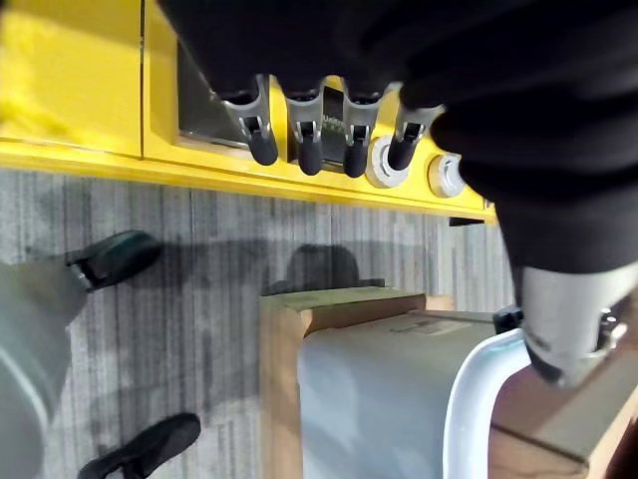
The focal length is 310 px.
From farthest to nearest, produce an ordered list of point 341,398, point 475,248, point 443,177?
point 475,248 → point 443,177 → point 341,398

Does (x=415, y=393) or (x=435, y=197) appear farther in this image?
(x=435, y=197)

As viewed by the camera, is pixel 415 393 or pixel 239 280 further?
pixel 239 280

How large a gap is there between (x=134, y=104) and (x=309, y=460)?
0.562 metres

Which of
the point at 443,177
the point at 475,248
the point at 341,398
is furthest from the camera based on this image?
the point at 475,248

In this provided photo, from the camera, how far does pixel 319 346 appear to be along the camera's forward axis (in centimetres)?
49.8

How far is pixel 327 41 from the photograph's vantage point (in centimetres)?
6.3

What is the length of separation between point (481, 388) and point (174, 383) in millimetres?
517

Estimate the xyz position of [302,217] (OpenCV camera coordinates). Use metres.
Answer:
(-0.054, -0.090, 0.696)

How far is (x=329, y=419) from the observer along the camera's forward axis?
457 millimetres

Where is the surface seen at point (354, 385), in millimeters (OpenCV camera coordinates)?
(35, 163, 398)

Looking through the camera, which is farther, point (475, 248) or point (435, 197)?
point (475, 248)

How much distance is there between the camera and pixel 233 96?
95 mm

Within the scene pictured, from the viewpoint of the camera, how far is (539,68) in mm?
46

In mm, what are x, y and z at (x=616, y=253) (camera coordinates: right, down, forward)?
(58, -1, 63)

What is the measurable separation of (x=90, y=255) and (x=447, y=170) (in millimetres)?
602

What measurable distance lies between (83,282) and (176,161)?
295 mm

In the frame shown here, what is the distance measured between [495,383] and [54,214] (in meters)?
0.623

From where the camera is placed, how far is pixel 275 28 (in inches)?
2.48

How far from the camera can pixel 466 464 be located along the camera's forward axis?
0.256m

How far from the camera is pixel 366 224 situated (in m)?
0.792

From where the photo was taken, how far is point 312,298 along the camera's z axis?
63.5cm

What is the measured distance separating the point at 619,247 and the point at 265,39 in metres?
0.084
